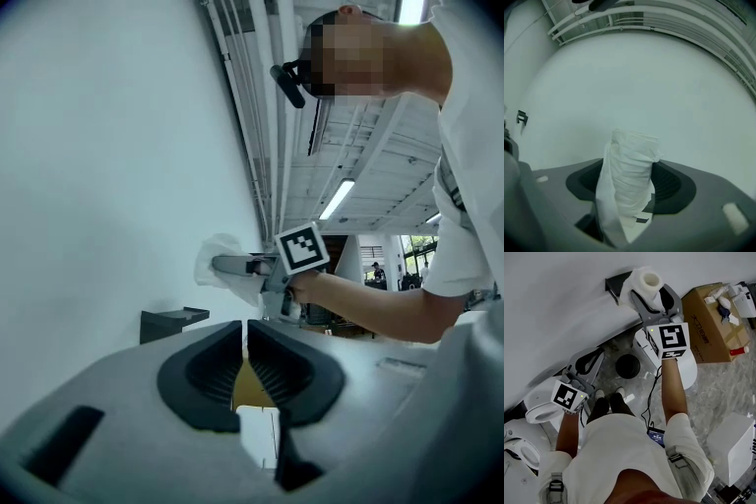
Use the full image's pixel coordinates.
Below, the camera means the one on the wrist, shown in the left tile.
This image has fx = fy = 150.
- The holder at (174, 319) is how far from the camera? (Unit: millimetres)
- around 254 millimetres
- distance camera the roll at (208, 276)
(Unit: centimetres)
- around 26.4 centimetres
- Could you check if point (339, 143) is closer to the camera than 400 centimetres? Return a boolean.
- true
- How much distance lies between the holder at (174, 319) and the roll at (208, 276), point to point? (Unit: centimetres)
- around 11.3 centimetres
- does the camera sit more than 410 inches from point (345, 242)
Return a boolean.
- false
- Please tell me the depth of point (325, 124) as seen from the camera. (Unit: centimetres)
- around 134.2 centimetres
